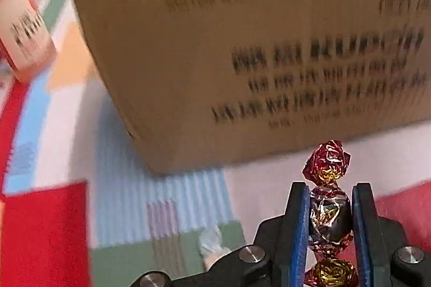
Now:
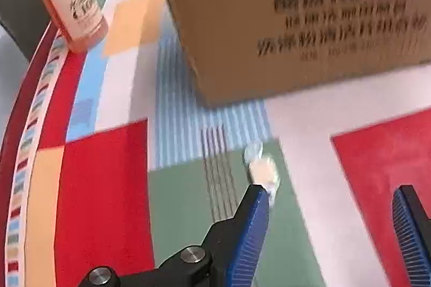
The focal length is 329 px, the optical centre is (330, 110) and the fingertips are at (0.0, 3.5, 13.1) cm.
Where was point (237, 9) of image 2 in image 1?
[185, 68]
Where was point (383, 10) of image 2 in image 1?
[377, 70]
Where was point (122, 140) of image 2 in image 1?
[62, 204]
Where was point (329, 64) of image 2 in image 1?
[305, 133]
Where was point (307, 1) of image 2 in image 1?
[279, 59]
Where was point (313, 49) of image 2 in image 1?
[285, 116]
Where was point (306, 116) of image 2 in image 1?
[274, 193]
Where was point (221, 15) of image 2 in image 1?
[163, 75]
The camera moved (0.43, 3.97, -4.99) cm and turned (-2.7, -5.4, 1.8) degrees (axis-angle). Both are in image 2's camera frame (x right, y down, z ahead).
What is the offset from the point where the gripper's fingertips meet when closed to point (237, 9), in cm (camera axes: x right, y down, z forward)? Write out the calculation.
Match in image 1: (185, 68)
Lens distortion: too large to triangulate
Depth ≈ 19.3 cm
Right of the camera ≈ -5.8 cm
Down from the camera ≈ -6.3 cm
Offset = (right, down, depth) − fingertips = (-5.8, -6.3, 19.3) − (0.0, 3.5, 13.1) = (-5.8, -9.8, 6.2) cm
Between the fingers? no
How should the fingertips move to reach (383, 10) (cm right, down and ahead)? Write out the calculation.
Match in image 1: (377, 70)
Lens distortion: too large to triangulate
Depth ≈ 22.7 cm
Right of the camera ≈ 3.8 cm
Down from the camera ≈ -7.2 cm
Offset = (right, down, depth) − fingertips = (3.8, -7.2, 22.7) − (0.0, 3.5, 13.1) = (3.8, -10.7, 9.6) cm
Between the fingers? no
